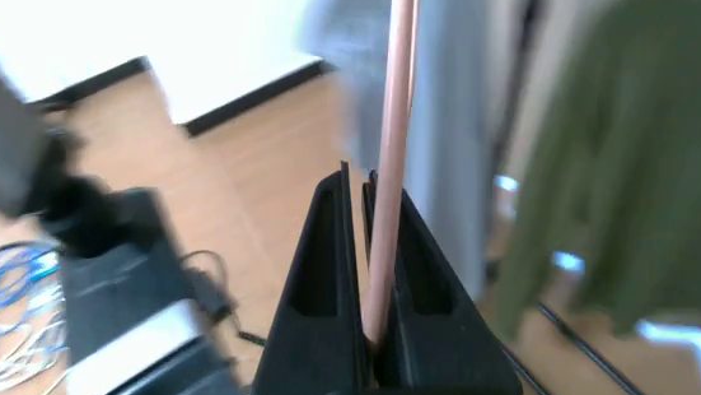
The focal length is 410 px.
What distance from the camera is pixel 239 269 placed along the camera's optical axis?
1.38 metres

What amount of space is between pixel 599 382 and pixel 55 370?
153.7 centimetres

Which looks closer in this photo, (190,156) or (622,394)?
(622,394)

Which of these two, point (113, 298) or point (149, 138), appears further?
point (149, 138)

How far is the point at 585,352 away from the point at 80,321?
3.464 feet

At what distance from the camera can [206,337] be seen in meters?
0.41

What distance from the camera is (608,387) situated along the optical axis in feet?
3.17

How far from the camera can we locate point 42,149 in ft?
1.23

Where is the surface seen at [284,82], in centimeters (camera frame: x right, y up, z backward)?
(-30.4, 52.5, -188.3)

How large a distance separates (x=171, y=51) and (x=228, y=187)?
0.59 m

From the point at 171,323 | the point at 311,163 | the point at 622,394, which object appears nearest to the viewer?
the point at 171,323

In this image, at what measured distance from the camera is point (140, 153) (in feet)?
6.08

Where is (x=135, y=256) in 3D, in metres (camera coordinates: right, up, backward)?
(-0.253, -0.070, -0.472)

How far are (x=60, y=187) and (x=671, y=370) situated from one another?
4.023 feet

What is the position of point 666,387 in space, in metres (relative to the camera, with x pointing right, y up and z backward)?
(0.697, -0.422, -0.945)

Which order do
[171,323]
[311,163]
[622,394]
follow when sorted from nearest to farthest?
[171,323], [622,394], [311,163]

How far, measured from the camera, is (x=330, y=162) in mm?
1562

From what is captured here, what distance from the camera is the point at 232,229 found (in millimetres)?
1482

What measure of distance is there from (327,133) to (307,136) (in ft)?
0.28

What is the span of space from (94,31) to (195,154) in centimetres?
100.5

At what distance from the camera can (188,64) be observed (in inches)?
66.00

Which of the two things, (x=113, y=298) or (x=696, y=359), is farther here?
(x=696, y=359)

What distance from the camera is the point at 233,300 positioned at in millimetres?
1312
